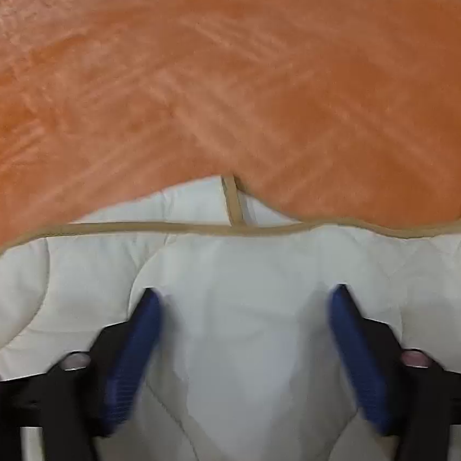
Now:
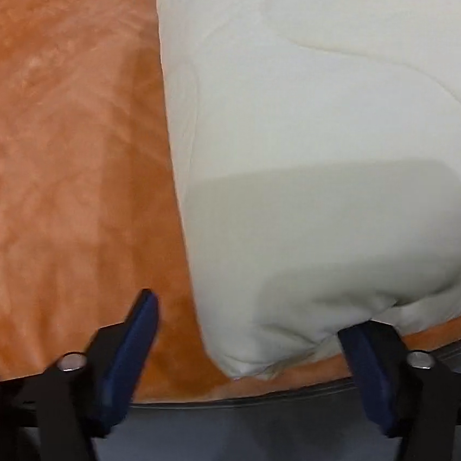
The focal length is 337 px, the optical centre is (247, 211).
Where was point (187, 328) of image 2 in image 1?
out of view
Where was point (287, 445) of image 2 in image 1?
out of view
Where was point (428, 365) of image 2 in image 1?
on the gripper
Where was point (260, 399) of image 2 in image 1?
out of view
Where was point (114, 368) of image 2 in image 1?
on the gripper
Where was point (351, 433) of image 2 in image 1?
out of view
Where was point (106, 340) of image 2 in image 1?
on the gripper
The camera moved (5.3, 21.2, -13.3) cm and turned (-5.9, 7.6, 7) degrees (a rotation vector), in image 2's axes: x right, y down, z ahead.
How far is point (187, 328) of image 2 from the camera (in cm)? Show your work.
Same point in image 1: out of view, so can't triangulate
Estimated depth ≈ 17.7 cm
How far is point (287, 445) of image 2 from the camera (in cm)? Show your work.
Same point in image 1: out of view, so can't triangulate
Estimated depth ≈ 17.8 cm
